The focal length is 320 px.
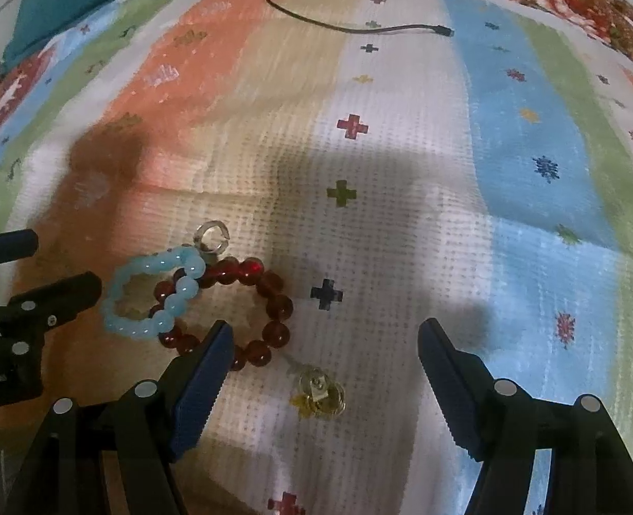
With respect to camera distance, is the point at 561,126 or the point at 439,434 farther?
the point at 561,126

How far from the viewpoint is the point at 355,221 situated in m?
0.168

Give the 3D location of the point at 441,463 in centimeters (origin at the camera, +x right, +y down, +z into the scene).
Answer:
(5.8, 10.0, 12.0)

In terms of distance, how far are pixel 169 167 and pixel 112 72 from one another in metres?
0.196

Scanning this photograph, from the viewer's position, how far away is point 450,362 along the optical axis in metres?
0.086

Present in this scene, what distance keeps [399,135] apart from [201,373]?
0.580ft

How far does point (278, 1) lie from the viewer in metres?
0.277

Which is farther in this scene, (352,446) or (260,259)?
(260,259)

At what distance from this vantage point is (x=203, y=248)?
0.559ft

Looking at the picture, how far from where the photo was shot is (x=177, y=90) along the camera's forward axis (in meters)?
0.225

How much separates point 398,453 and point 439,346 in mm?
69

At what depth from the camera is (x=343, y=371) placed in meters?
0.142

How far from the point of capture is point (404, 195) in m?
0.167

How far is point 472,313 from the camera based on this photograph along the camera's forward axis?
5.66 inches

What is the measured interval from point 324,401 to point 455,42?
325 millimetres

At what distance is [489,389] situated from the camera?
71mm

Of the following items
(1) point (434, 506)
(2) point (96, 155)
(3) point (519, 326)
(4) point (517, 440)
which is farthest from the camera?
(2) point (96, 155)

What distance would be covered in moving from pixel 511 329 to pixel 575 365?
5.5 centimetres

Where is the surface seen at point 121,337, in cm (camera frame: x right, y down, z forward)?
(-11.2, 4.6, 15.2)

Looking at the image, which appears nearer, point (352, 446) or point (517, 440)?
point (517, 440)

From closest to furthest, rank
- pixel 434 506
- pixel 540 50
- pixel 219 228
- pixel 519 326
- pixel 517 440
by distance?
pixel 517 440 < pixel 434 506 < pixel 519 326 < pixel 219 228 < pixel 540 50

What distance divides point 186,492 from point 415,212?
0.195 m

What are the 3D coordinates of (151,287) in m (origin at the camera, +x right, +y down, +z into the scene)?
(-0.095, 0.017, 0.164)
